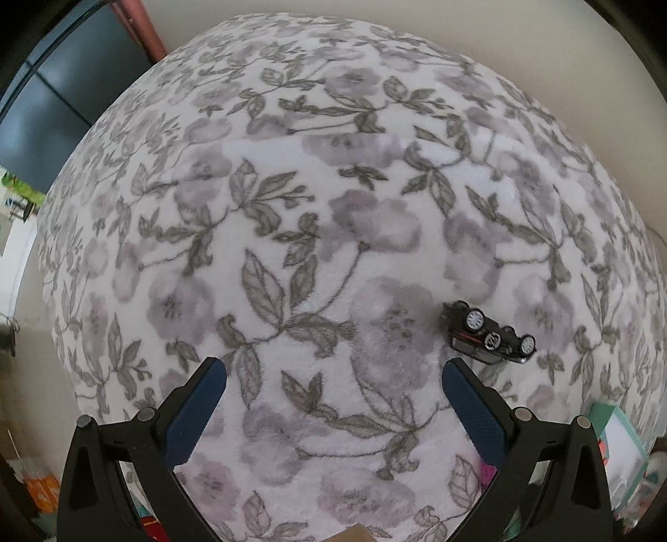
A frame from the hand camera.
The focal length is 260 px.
Find the depth of the toy car at x=485, y=335. Answer in centimeters. Format: JSON -> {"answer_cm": 13}
The flowered blanket at x=316, y=217 is how far from the camera (centimeters)? Format: JSON -> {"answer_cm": 18}
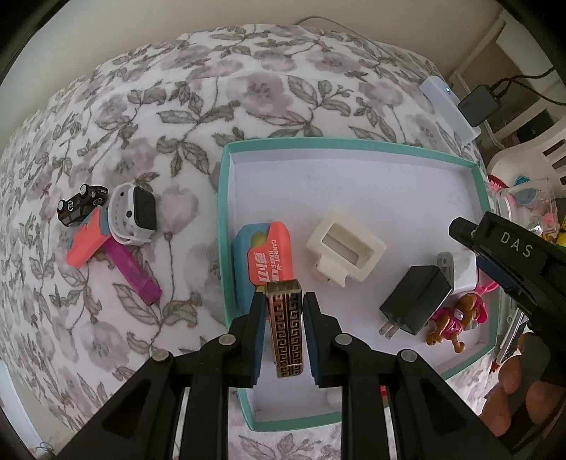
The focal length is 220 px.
Find the depth of the carrot knife card at x=271, y=253. Answer in centimeters. Format: JSON -> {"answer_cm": 15}
The spot at x=237, y=262 is how far from the camera (centimeters)? Format: JSON -> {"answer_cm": 15}
